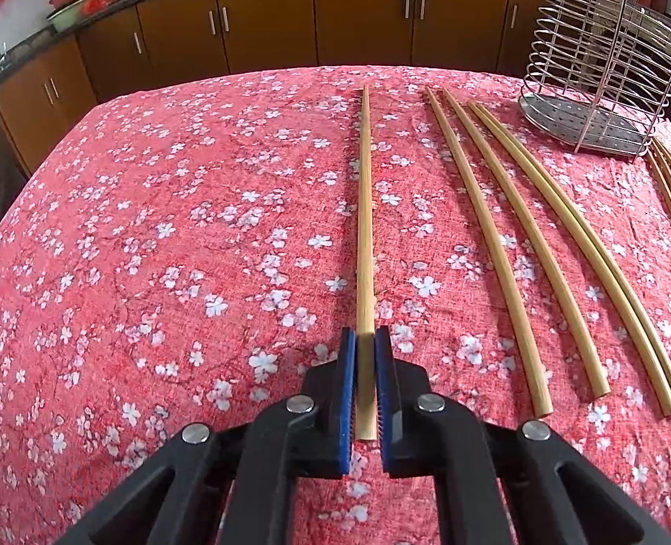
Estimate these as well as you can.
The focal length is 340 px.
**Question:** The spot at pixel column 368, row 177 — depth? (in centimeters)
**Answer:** 18.5 centimeters

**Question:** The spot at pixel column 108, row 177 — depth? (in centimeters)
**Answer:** 21.8 centimeters

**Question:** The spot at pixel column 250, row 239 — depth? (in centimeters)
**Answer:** 16.7 centimeters

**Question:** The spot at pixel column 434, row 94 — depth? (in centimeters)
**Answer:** 25.5 centimeters

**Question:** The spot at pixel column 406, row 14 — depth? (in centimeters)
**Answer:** 97.9 centimeters

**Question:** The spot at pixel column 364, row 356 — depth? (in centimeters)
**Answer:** 12.3 centimeters

